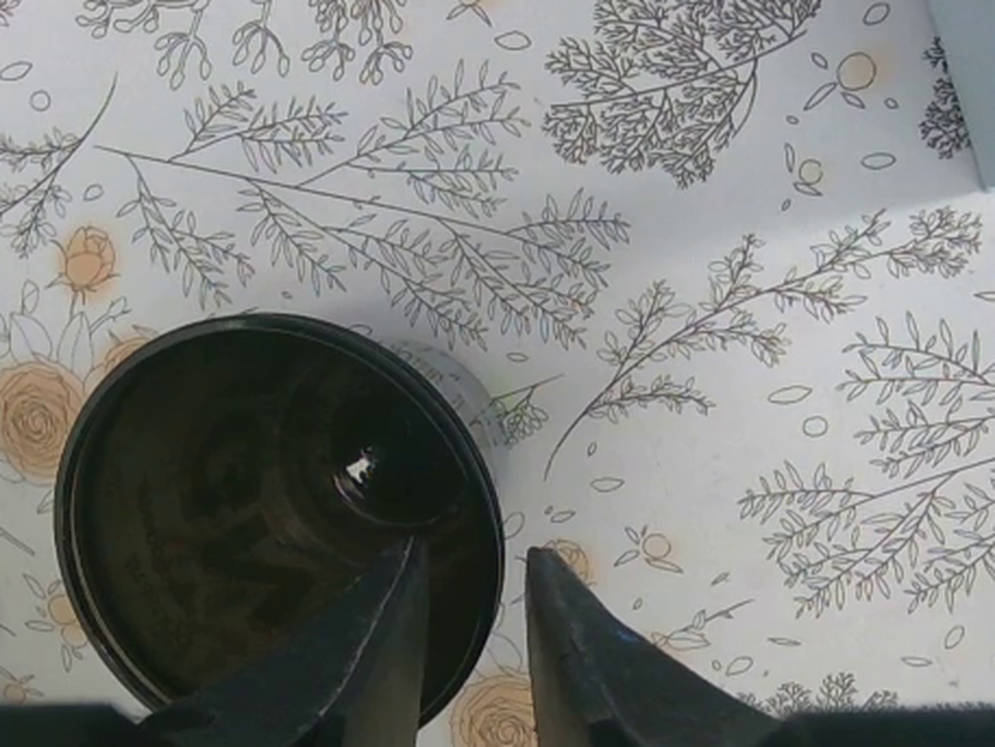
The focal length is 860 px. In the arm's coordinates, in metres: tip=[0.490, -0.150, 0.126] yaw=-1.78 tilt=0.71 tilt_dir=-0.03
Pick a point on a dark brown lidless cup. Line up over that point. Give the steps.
Dark brown lidless cup: at (253, 454)
Going straight down, the gripper lands at: (533, 461)
Gap right in the image ≈ -0.066 m
Gap up in the image ≈ 0.008 m
Image right, in the arm's axes = (cos(yaw), sin(yaw)) = (cos(-1.78), sin(-1.78)) = (-0.208, -0.978)
Image up, in the arm's axes = (-sin(yaw), cos(yaw)) = (0.978, -0.208)
Move = gap right × image right + gap up × image up = -0.066 × (-0.208, -0.978) + 0.008 × (0.978, -0.208) = (0.022, 0.063) m
New position = tip + move = (0.490, -0.150) + (0.022, 0.063) = (0.512, -0.087) m
Length of the move = √(0.022² + 0.063²) = 0.067 m
Lined up before the move (within 0.02 m)? 0.067 ≥ 0.02, so no
